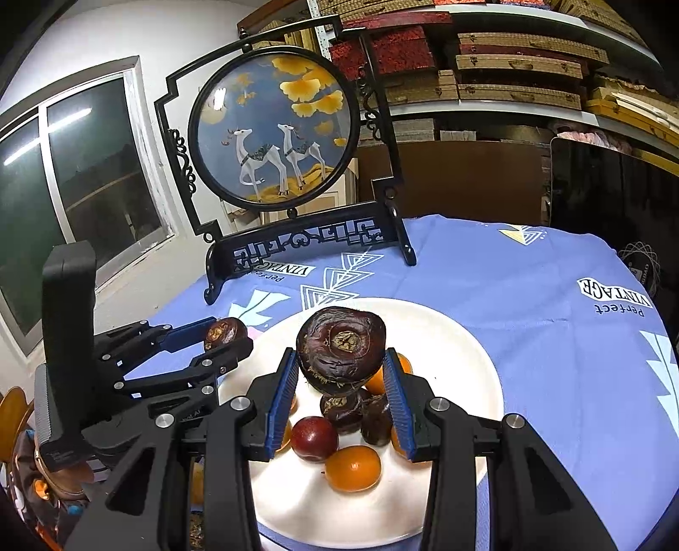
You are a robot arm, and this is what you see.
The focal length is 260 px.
If I'm looking through this camera, how far away is the surface at (476,210)?
(A) 93.4 centimeters
(B) 57.6 centimeters
A
If I'm looking through this camera, how far away is the surface at (379,278)?
(A) 59.5 centimeters
(B) 40.1 centimeters
(C) 27.0 centimeters
B
If I'm looking through this camera, how far away is the surface at (171,207)?
(A) 25.0 centimeters
(B) 111.1 centimeters
(C) 52.7 centimeters
B
If I'm looking through this camera, how far away is the surface at (383,172)?
(A) 49.9 centimeters
(B) 107.1 centimeters
B
If I'm looking through this camera, how far away is the surface at (250,235)?
(A) 46.5 centimeters
(B) 27.6 centimeters
A
If I'm looking through this camera, how far away is the surface at (367,106)?
(A) 8.2 centimeters
(B) 21.5 centimeters
(C) 13.3 centimeters
(D) 34.7 centimeters
D
